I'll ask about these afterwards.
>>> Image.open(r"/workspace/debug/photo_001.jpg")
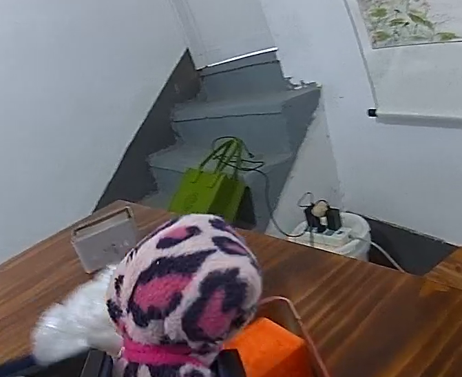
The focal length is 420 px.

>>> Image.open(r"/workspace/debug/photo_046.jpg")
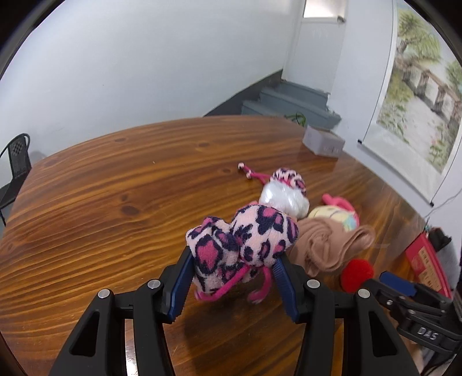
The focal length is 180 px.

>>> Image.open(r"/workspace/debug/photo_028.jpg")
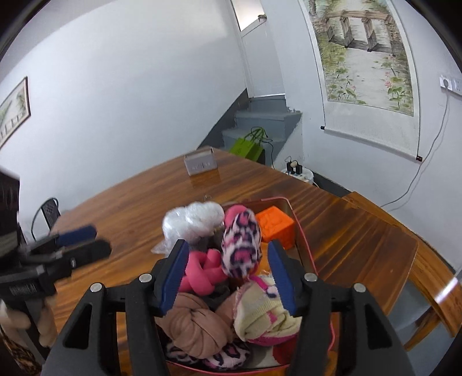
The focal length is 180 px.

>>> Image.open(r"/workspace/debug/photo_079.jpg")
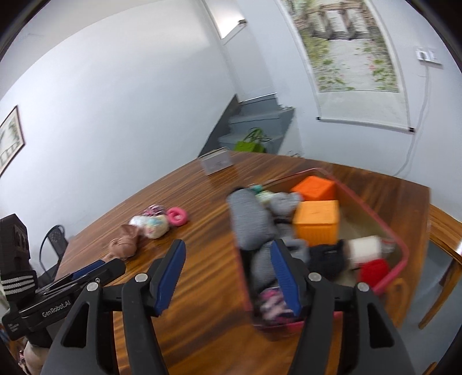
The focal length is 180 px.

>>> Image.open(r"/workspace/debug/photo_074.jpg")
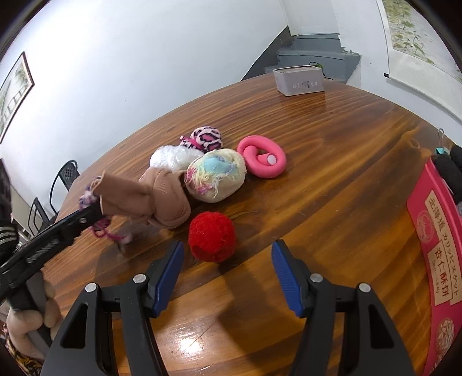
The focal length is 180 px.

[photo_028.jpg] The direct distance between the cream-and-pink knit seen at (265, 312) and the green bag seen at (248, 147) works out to 4 ft.
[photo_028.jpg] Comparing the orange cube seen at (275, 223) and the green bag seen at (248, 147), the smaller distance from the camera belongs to the orange cube.
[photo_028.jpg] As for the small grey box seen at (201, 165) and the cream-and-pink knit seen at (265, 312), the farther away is the small grey box.
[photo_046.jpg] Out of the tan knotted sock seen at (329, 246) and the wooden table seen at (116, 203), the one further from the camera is the wooden table.
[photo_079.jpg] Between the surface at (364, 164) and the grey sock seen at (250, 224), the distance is 4 ft.
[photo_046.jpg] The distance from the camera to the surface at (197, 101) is 5 ft.
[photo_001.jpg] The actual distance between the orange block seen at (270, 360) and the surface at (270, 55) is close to 5 ft.
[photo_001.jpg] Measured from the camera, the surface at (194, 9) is 7 ft away.
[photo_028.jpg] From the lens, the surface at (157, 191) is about 2 ft away.
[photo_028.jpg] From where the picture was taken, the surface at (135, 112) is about 5 ft away.
